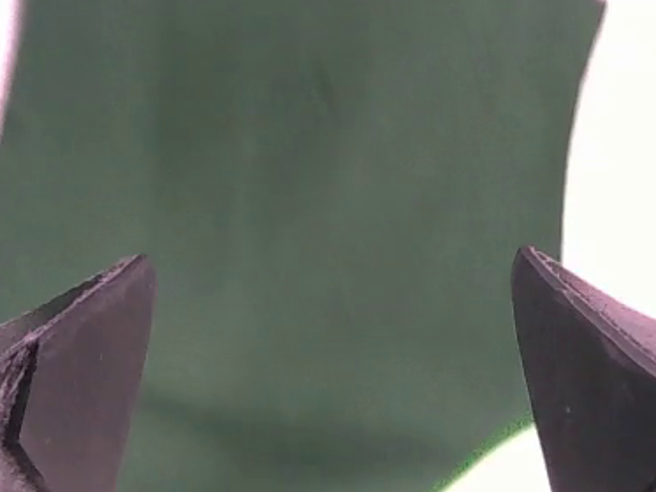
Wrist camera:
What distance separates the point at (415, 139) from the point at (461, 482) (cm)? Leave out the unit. 13.7
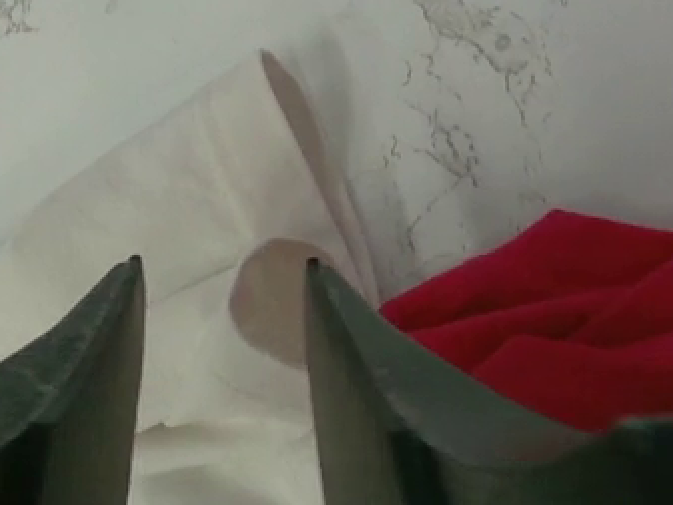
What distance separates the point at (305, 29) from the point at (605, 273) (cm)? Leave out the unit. 11.9
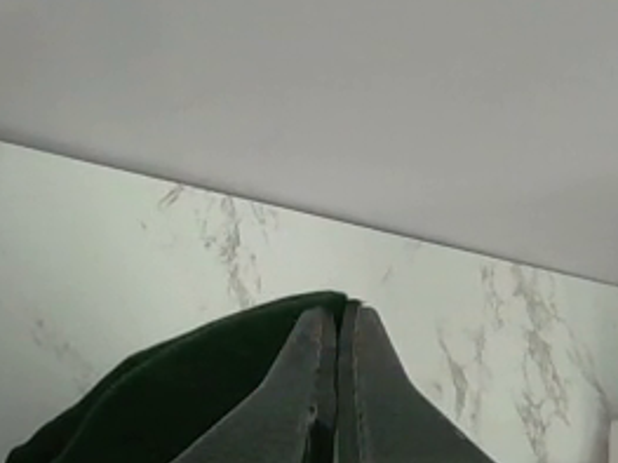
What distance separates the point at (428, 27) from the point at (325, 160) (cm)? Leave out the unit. 12.7
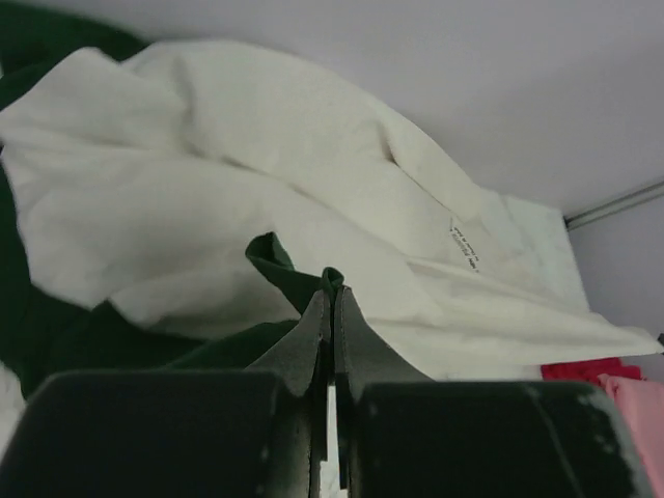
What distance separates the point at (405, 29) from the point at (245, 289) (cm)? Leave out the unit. 28.6
